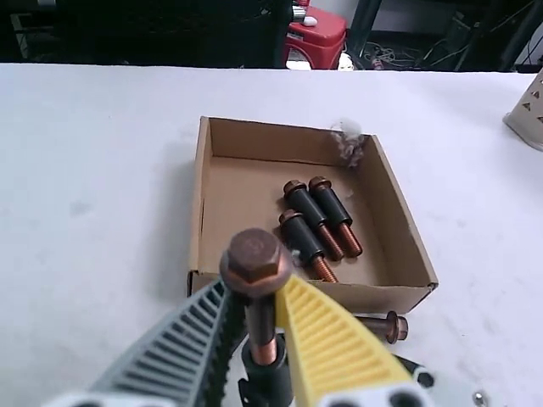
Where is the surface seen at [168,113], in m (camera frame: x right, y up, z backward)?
(-0.104, 0.096, -0.390)

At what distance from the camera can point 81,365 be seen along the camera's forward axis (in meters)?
0.221

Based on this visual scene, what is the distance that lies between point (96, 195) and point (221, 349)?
243 mm

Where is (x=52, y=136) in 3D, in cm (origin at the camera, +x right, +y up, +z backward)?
(-18.2, 6.0, -32.1)

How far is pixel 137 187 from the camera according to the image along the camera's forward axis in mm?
321

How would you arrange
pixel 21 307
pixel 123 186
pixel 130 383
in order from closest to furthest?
pixel 130 383 < pixel 21 307 < pixel 123 186

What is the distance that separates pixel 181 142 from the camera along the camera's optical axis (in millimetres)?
369

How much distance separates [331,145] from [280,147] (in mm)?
47

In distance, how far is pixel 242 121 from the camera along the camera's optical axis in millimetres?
334

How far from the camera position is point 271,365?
14.6 cm

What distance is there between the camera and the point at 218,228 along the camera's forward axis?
0.296m

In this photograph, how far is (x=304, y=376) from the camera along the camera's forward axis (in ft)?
0.293

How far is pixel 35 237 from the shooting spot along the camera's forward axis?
0.265 m

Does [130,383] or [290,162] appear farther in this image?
[290,162]

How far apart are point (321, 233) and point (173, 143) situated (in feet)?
0.553

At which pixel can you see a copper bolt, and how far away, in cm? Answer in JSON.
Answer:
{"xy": [256, 276], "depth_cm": 11.0}

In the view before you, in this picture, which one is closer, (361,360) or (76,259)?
(361,360)

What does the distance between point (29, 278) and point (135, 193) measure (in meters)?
0.100
